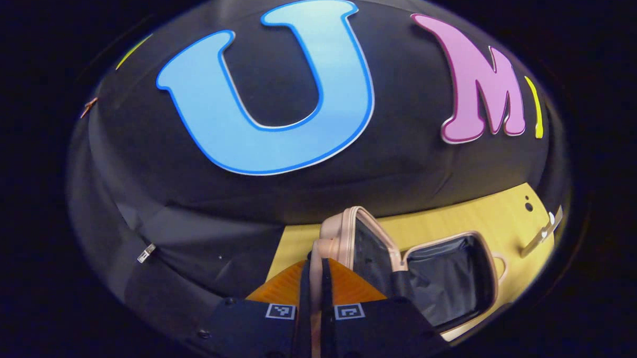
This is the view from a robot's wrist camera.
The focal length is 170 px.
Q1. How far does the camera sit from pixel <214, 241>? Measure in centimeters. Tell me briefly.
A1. It's about 46.1 cm away.

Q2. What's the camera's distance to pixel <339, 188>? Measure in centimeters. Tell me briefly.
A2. About 36.9 cm.

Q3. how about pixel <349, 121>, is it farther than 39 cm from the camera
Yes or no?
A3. No

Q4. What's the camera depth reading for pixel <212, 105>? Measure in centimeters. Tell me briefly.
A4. Pixel <212, 105> sits about 20.1 cm away.

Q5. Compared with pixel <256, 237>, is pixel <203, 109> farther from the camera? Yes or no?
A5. No

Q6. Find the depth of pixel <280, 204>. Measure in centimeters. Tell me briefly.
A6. Maybe 42.1 cm.

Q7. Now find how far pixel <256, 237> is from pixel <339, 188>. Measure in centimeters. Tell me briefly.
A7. approx 35.9 cm

